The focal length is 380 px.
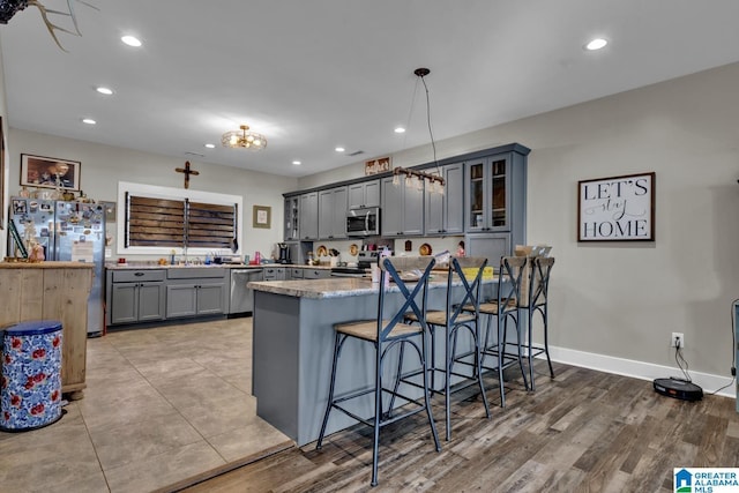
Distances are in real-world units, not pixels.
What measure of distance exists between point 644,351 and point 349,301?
2893 mm

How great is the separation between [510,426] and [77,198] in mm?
5648

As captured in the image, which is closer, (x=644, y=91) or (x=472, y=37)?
(x=472, y=37)

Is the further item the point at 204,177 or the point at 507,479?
the point at 204,177

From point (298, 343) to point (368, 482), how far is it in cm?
76

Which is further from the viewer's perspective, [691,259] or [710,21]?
[691,259]

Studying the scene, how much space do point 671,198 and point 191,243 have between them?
639 centimetres

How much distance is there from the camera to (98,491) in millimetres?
1681

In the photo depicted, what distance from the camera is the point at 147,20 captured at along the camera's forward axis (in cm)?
262

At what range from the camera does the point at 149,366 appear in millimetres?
3533

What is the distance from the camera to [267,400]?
93.7 inches

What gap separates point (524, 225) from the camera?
13.9 feet

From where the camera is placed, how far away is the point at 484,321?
342 centimetres

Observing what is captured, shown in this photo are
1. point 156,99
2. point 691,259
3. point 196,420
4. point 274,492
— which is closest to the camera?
point 274,492

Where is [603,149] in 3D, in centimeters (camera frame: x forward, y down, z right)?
(372, -95, 228)

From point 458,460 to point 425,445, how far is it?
22 centimetres

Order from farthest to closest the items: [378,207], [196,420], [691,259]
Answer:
1. [378,207]
2. [691,259]
3. [196,420]

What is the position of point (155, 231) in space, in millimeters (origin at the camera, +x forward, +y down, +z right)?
(6027, -237, -3386)

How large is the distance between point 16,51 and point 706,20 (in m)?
5.08

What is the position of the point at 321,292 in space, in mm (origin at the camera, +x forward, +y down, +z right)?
(2018, 244, -254)

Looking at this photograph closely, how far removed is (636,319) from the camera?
138 inches

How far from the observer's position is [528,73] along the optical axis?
3.29 m

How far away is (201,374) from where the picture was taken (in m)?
3.30
